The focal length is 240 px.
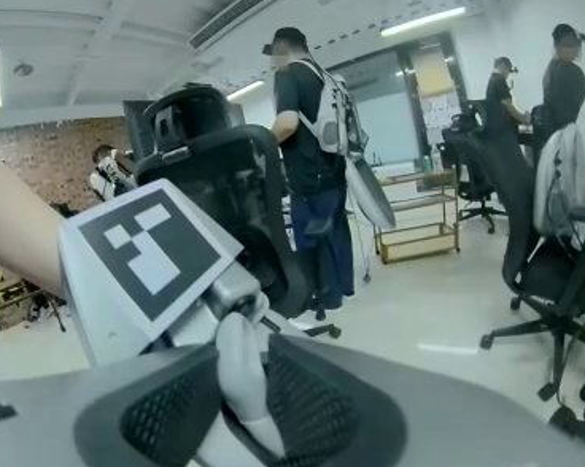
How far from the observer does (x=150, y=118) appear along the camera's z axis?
604 millimetres

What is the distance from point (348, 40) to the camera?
3594 mm

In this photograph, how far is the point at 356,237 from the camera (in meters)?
2.717

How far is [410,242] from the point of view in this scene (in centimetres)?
202.3

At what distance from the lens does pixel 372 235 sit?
2.655 metres

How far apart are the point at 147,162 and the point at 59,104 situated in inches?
146.37

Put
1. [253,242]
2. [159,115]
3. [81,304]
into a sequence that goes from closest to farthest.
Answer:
[81,304]
[159,115]
[253,242]

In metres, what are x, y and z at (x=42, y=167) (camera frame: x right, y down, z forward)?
(-3.392, -0.869, 2.105)

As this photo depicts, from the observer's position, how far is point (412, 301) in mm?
1527

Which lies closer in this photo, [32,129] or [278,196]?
[278,196]

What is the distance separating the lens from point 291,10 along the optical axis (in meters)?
2.058

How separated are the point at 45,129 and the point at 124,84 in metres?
1.420

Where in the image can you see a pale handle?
(234, 369)

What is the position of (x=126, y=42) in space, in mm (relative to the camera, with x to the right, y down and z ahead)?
(-1896, -2308, 1891)

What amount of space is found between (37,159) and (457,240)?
4989 millimetres

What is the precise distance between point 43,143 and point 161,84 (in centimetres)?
206.6

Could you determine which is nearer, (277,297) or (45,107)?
(277,297)

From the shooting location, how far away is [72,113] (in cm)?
238.7
